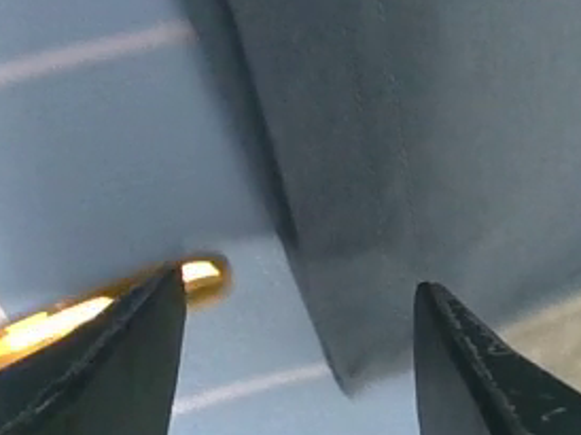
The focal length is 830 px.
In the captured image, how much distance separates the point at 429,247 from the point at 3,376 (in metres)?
0.091

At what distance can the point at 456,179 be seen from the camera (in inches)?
6.20

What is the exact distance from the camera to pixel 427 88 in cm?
14.4

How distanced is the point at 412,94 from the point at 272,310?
5.3 cm

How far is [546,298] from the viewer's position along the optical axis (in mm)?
184

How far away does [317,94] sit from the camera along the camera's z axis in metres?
0.139

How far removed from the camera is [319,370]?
0.181 metres

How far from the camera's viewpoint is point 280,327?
17.1 cm

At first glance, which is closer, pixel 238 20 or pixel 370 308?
pixel 238 20

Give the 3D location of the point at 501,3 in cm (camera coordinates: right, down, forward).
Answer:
(3.6, -3.6, 13.8)

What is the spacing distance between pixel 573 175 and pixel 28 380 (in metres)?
0.114

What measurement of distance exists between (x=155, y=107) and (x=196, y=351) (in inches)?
2.19

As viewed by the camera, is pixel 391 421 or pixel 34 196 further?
pixel 391 421

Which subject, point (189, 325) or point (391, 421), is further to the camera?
point (391, 421)

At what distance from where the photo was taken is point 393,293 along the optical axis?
0.555 feet

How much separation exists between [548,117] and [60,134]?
0.290ft

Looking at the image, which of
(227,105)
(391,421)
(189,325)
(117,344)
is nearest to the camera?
(117,344)

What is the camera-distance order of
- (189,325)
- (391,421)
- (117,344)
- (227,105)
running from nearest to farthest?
1. (117,344)
2. (227,105)
3. (189,325)
4. (391,421)

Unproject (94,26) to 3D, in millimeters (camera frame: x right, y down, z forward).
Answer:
(-30, -29, 127)

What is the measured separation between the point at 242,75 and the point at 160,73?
0.52 inches

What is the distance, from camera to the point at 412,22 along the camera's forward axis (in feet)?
0.445

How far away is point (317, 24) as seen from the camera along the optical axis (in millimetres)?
131

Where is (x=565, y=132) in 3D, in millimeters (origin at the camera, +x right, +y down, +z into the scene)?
(53, -16, 158)
